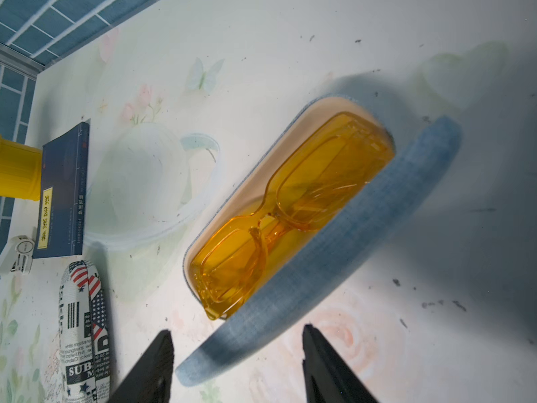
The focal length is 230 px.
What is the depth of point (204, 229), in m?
0.20
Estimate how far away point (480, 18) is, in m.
0.12
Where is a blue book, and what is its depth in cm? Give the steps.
Position in the image: (64, 155)
Edge pixels: (57, 256), (69, 131)
Span in the image = sqrt((69 - 57)**2 + (256 - 131)**2) = 126 px
Physical span ~ 18.5 cm
Depth = focal length * physical span / span in the image = 230 * 18.5 / 126 = 33.8 cm
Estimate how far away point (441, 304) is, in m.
0.12
